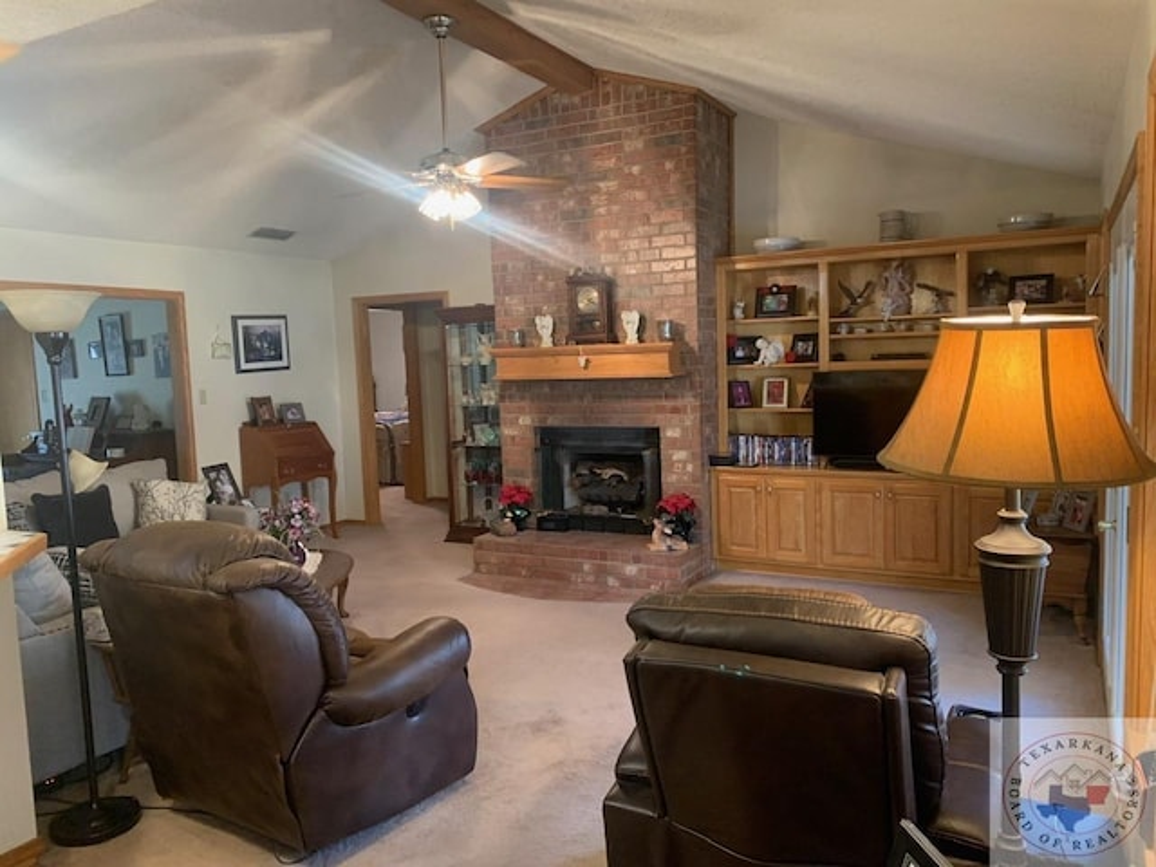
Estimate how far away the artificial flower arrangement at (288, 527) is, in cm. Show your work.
Opposite edges: (299, 498), (299, 564)
Actual size ≈ 32.2 cm
Size in pixels = 564 − 498 = 66 px
Focal length ≈ 880 px
Distance = focal length × actual size ÷ size in pixels = 880 × 32.2 ÷ 66 = 429.3 cm
